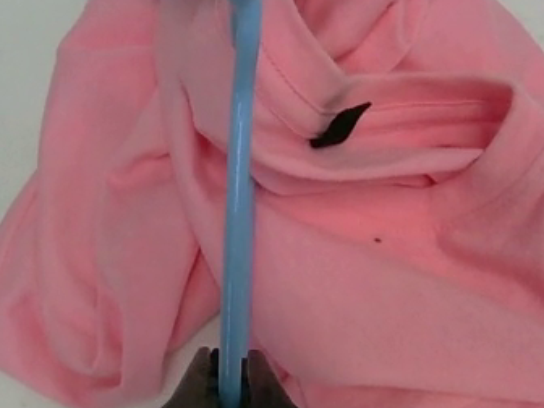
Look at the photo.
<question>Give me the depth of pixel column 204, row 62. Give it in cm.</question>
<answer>Roughly 22.2 cm</answer>
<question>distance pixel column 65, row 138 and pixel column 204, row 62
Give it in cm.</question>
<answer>Roughly 7.9 cm</answer>
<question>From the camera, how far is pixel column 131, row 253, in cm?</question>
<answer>Roughly 22.9 cm</answer>
